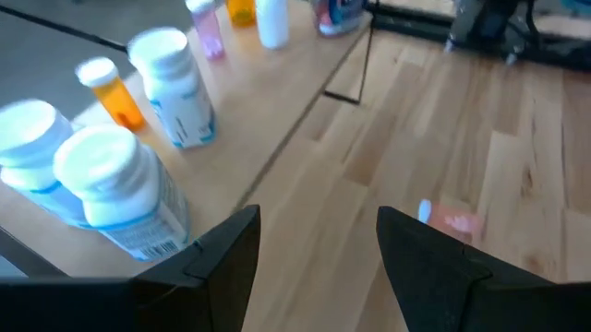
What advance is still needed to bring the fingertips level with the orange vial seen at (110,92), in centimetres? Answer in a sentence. Looking down the gripper's axis, the fingertips are behind the orange vial seen at (110,92) by 14.7 cm.
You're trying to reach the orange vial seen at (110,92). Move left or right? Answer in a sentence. The orange vial seen at (110,92) is positioned to the gripper's left.
